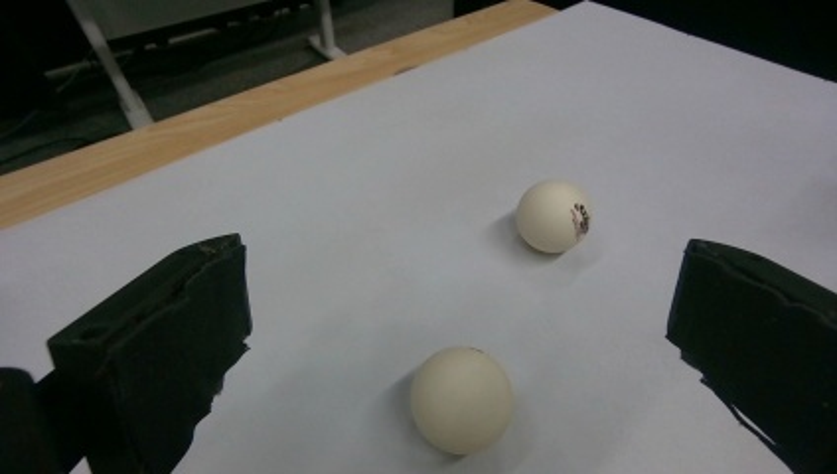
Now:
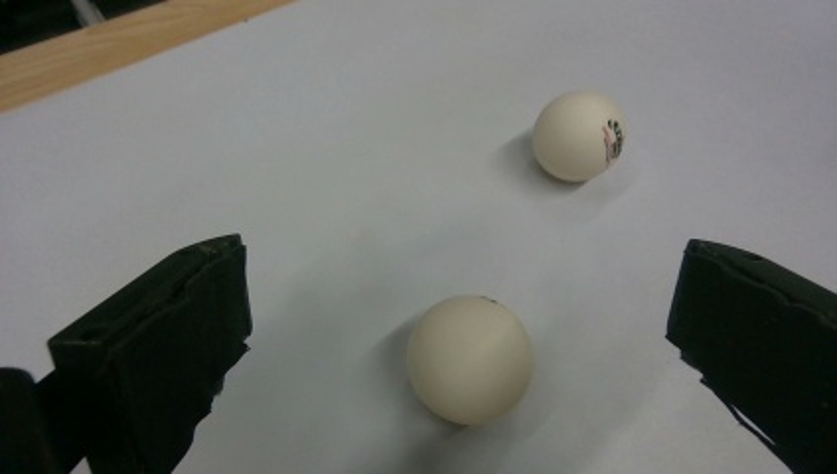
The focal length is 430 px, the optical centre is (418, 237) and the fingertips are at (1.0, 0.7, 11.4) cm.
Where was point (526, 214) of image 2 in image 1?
[511, 280]
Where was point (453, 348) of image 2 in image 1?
[446, 387]
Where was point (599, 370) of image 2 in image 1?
[576, 412]
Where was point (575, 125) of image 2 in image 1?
[549, 207]
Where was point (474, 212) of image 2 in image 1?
[467, 279]
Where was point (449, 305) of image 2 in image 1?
[442, 354]
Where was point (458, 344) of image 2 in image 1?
[451, 384]
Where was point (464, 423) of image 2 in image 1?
[458, 451]
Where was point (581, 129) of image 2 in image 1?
[554, 210]
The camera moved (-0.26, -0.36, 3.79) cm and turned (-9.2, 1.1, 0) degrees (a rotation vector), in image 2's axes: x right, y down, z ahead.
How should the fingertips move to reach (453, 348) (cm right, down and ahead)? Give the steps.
Same point in image 1: (446, 387)
Lens distortion: small
Without the rotation = (446, 387) rotated by (9.2, -1.1, 0) degrees = (437, 313)
Shift in y = 313 − 348 = -35 px
Pixels from centre = 313 − 237 = 76 px
Depth = (focal length × move down − pixels from centre × move ahead) / shift = (430 × (-0.36) − 76 × 3.79) / (-35) = (-154.8 − 288.04) / (-35) = -442.84 / (-35) = 12.7 cm
Right of the camera = (x − centre x) × depth / focal length = (453 − 418) × 12.7 / 430 = 1.0 cm
Down from the camera = (y − centre y) × depth / focal length = (348 − 237) × 12.7 / 430 = 3.3 cm
From the fingertips = (right, down, depth) − fingertips = (1.0, 3.3, 12.7) − (1.0, 0.7, 11.4) = (0.0, 2.6, 1.3) cm
Between the fingers? no
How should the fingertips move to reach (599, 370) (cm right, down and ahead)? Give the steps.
Same point in image 1: (576, 412)
Lens distortion: small
Without the rotation = (576, 412) rotated by (9.2, -1.1, 0) degrees = (559, 335)
Shift in x = 559 − 599 = -40 px
Pixels from centre = 559 − 418 = 141 px
Depth = (focal length × move right − pixels from centre × move ahead) / shift = (430 × (-0.26) − 141 × 3.79) / (-40) = (-111.8 − 534.39) / (-40) = -646.19 / (-40) = 16.2 cm
Right of the camera = (x − centre x) × depth / focal length = (599 − 418) × 16.2 / 430 = 6.8 cm
Down from the camera = (y − centre y) × depth / focal length = (370 − 237) × 16.2 / 430 = 5.0 cm
From the fingertips = (right, down, depth) − fingertips = (6.8, 5.0, 16.2) − (1.0, 0.7, 11.4) = (5.8, 4.3, 4.8) cm
Between the fingers? no
